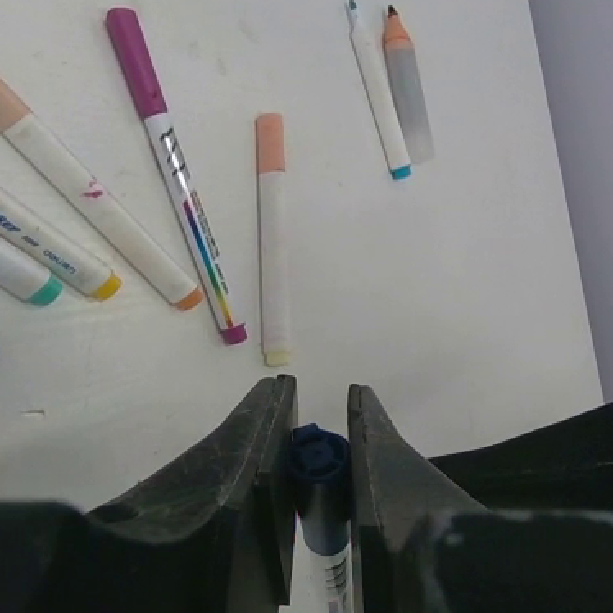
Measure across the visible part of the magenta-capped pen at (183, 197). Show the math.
Real size: about 14.0 cm
Opposite edges: (117, 9), (235, 342)
Apparent size = sqrt((235 - 117)^2 + (342 - 9)^2) = 353 px
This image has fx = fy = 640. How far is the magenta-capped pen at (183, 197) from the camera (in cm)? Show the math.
Distance from the camera = focal length * real size / apparent size = 640 * 14.0 / 353 = 25.4 cm
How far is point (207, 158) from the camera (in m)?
0.286
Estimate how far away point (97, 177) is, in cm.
24.1
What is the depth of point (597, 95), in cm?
68.8
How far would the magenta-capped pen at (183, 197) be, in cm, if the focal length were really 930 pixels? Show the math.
Distance from the camera = focal length * real size / apparent size = 930 * 14.0 / 353 = 36.9 cm
